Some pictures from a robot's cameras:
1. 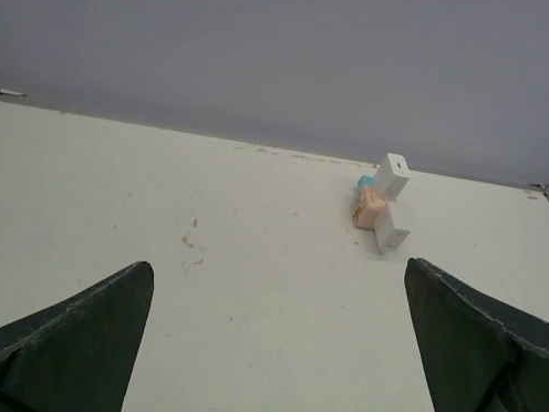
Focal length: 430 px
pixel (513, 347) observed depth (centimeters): 7.6
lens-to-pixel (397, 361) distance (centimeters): 56.6
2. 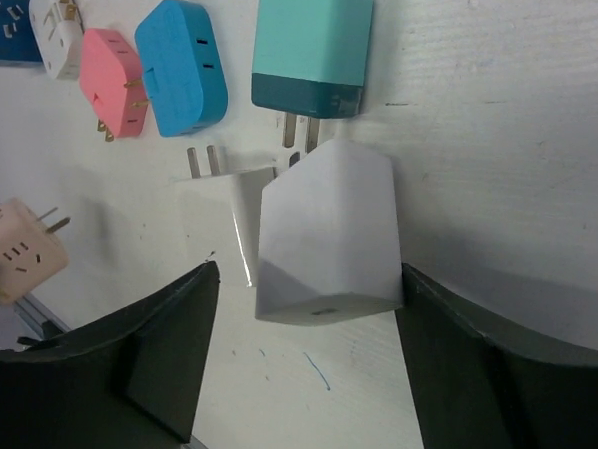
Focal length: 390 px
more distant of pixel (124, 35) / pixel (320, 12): pixel (124, 35)
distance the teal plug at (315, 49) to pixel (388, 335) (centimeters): 12.1
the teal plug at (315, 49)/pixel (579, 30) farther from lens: teal plug at (315, 49)
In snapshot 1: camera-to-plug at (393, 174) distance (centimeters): 66.3
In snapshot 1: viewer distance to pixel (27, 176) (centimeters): 60.6
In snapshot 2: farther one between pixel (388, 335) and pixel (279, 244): pixel (388, 335)
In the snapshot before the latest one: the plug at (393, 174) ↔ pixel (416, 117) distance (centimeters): 21.5
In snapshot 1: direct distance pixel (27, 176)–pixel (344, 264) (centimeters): 46.4
